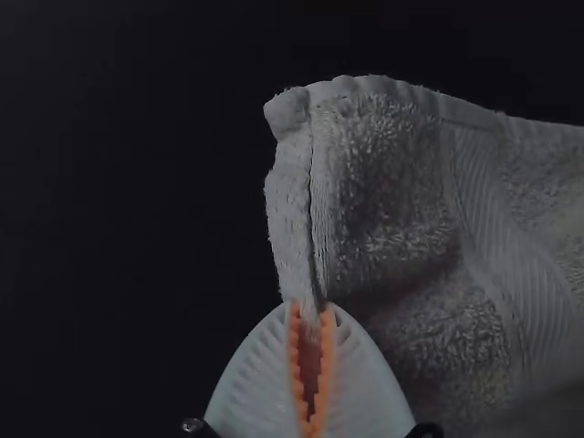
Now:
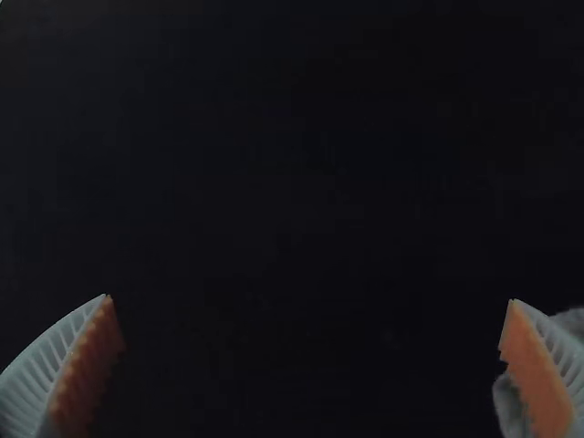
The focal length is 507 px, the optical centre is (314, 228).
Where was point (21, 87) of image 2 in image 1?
out of view
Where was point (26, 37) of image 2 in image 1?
out of view
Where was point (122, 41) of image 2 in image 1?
[38, 40]
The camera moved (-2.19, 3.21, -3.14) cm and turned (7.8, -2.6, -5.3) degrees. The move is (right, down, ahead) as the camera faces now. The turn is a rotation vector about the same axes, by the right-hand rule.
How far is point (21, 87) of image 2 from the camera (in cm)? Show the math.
In image 1: out of view, so can't triangulate
Depth ≈ 29.6 cm
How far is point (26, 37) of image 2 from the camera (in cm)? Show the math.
In image 1: out of view, so can't triangulate
Depth ≈ 32.6 cm
